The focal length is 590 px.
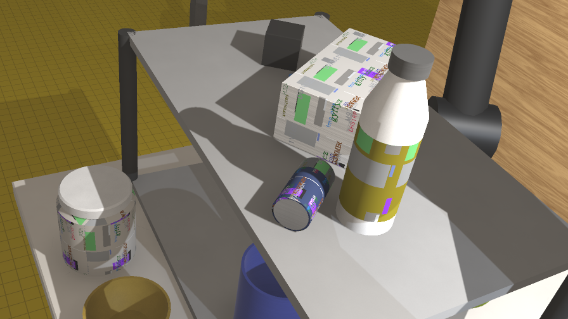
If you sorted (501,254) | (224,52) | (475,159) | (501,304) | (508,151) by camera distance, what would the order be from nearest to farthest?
(501,254) < (475,159) < (224,52) < (501,304) < (508,151)

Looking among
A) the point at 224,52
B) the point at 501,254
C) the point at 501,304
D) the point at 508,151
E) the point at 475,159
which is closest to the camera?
the point at 501,254

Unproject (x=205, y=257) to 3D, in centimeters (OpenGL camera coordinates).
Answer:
(-9.8, -12.2, -73.9)

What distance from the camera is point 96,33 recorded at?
2666 millimetres

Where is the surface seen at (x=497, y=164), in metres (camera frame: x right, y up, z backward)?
(0.213, -0.005, -0.593)

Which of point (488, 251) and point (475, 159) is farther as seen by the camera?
point (475, 159)

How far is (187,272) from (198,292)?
0.033 meters

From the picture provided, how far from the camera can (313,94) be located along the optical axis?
0.528 metres

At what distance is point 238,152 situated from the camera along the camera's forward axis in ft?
1.800

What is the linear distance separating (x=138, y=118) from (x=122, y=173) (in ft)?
5.096

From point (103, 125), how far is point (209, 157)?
5.585 feet

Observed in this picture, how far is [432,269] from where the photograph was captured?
464 mm

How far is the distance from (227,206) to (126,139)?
16.2cm

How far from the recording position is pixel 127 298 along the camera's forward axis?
0.672m

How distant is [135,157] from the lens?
81.1cm

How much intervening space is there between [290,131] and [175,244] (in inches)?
10.67

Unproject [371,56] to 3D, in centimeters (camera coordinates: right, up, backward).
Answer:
(8.9, 10.5, -60.4)

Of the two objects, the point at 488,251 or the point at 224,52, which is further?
the point at 224,52

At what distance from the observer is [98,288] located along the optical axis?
64.9 cm

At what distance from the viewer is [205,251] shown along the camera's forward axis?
74.7cm

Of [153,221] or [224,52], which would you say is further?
[153,221]

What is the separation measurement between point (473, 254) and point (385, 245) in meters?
0.074

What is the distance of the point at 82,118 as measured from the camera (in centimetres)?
214.8
